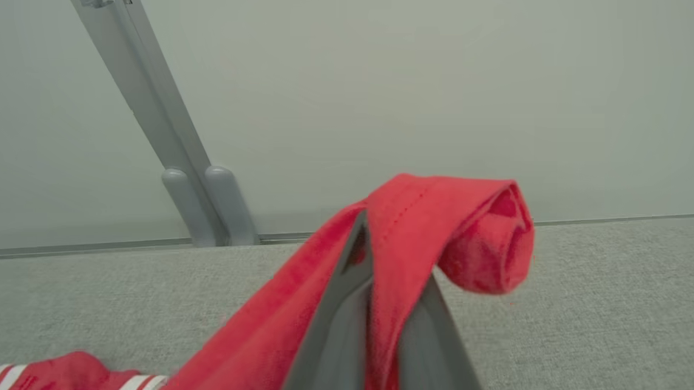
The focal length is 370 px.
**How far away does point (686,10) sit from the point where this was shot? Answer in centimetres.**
37.8

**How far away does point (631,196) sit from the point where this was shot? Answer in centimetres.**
57.0

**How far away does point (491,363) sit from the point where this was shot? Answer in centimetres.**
19.4

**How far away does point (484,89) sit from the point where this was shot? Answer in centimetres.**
45.2

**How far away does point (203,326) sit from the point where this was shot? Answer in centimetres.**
22.8

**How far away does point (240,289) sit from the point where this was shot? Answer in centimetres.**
25.0

